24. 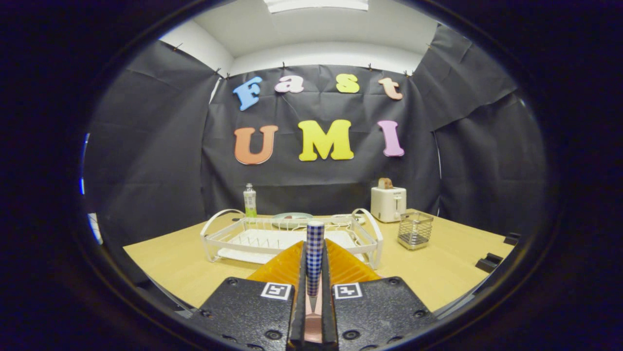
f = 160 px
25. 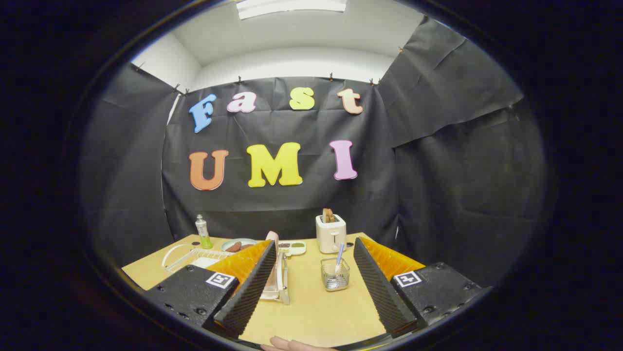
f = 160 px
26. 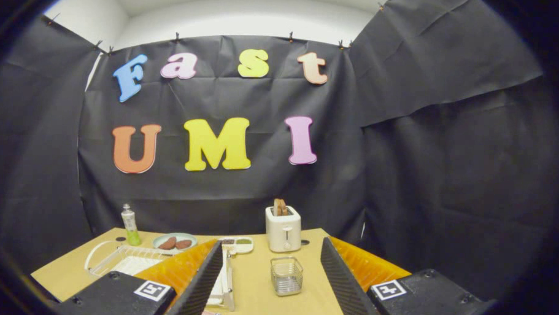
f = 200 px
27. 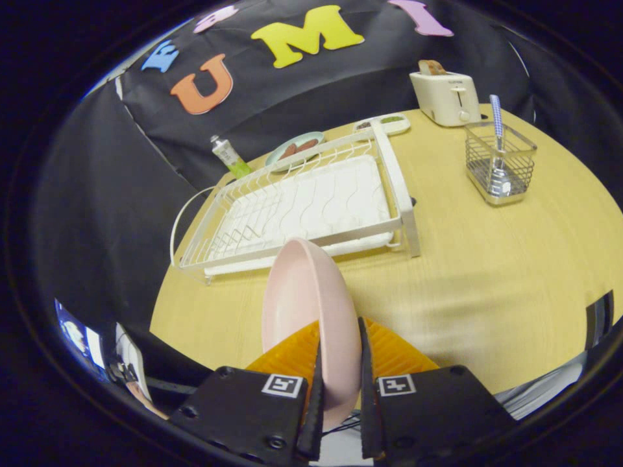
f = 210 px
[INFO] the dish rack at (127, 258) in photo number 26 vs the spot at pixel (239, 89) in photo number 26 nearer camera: the dish rack at (127, 258) in photo number 26
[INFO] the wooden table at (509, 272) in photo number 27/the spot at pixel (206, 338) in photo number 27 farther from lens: the spot at pixel (206, 338) in photo number 27
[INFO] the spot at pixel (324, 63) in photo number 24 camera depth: 105 cm
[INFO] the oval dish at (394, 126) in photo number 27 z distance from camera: 48 cm
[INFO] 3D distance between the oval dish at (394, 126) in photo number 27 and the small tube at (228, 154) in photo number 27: 50 cm
